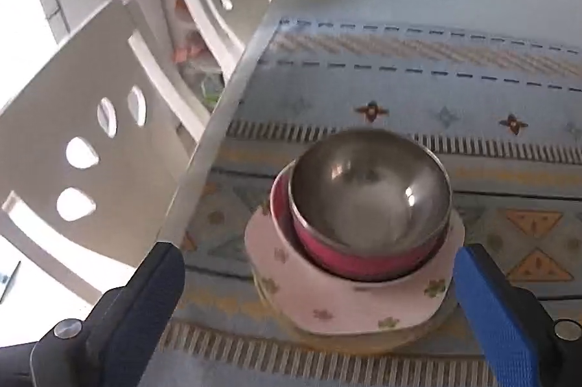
**The steel bowl width?**
114 millimetres

**Next, the distance between the steel bowl at column 371, row 198 and the white flowered plate at column 321, row 303.**
99 millimetres

